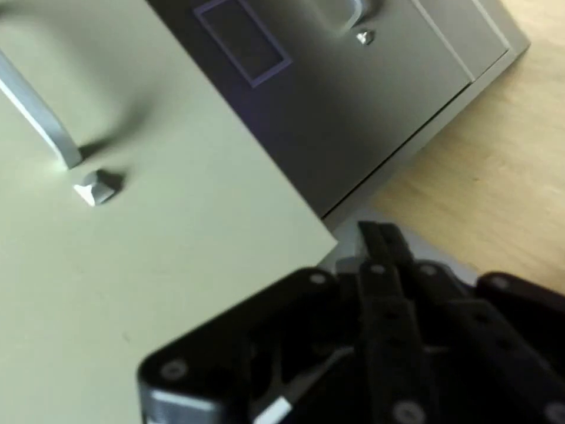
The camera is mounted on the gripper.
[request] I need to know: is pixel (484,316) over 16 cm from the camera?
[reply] Nope
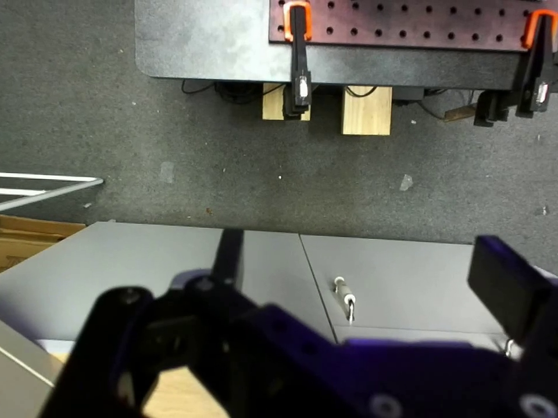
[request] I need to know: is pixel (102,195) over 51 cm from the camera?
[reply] Yep
